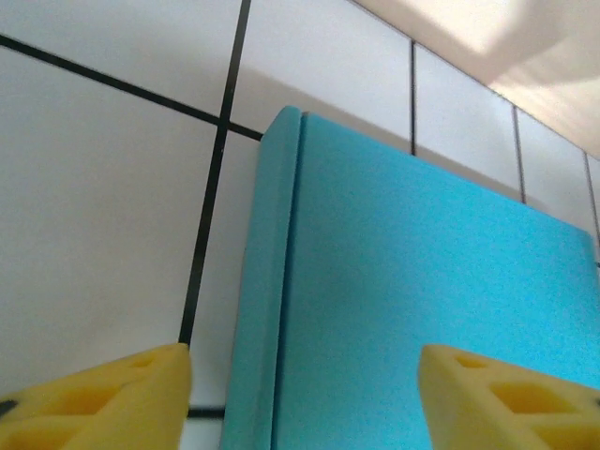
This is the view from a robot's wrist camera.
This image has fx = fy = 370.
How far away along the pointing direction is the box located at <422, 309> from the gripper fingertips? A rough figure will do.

4 cm

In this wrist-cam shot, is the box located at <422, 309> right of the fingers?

yes

